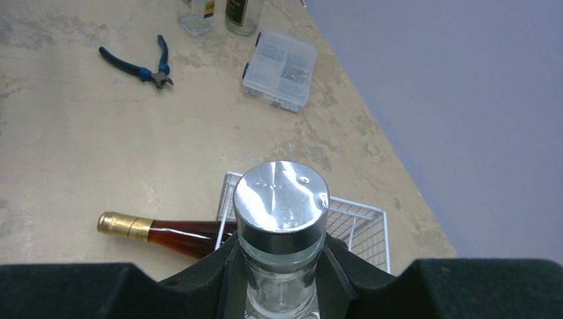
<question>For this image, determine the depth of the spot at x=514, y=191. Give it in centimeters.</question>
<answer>approximately 45.3 cm</answer>
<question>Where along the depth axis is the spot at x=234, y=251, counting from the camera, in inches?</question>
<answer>approximately 4.1 in</answer>
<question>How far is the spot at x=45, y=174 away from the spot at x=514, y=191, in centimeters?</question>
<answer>approximately 71.0 cm</answer>
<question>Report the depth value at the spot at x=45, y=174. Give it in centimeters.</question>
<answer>approximately 40.6 cm</answer>
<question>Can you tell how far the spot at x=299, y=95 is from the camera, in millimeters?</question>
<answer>approximately 591 mm</answer>
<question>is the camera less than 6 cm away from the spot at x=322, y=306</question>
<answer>no</answer>
